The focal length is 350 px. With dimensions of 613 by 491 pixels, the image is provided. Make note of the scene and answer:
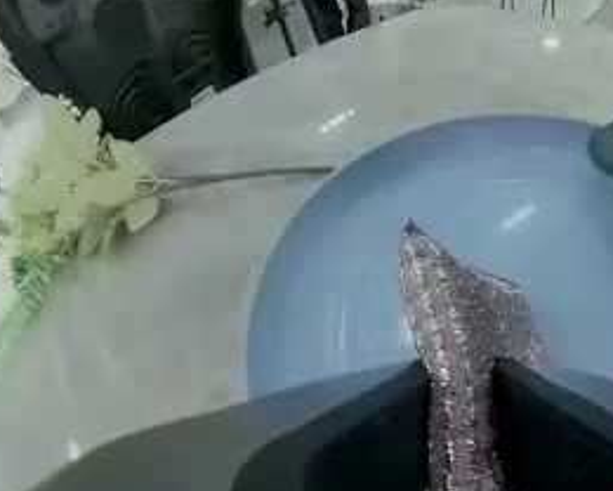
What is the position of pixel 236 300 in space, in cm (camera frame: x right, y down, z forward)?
(-4.1, 3.2, 22.5)

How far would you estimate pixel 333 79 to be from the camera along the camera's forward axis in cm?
38.0

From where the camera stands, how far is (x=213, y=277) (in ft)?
0.798

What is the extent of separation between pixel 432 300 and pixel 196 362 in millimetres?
153

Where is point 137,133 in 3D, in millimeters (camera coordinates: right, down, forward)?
(-334, -200, 701)

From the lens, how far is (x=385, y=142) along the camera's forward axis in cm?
21.5

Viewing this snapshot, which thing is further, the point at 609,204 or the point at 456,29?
the point at 456,29

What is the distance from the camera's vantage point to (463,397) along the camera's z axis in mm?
87

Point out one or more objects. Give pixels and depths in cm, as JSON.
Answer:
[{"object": "glittery scrubber", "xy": [463, 334], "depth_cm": 9.4}]

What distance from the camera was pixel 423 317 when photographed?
99 millimetres

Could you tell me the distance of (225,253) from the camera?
0.253 m

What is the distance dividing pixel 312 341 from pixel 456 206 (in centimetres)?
11.0

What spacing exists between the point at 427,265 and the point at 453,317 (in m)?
0.018

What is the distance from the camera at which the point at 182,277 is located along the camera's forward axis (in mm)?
254

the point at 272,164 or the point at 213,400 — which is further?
the point at 272,164

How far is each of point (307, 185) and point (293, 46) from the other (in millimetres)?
1933

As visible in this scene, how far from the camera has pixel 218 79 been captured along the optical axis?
73.2cm

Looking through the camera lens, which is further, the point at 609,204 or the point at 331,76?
the point at 331,76
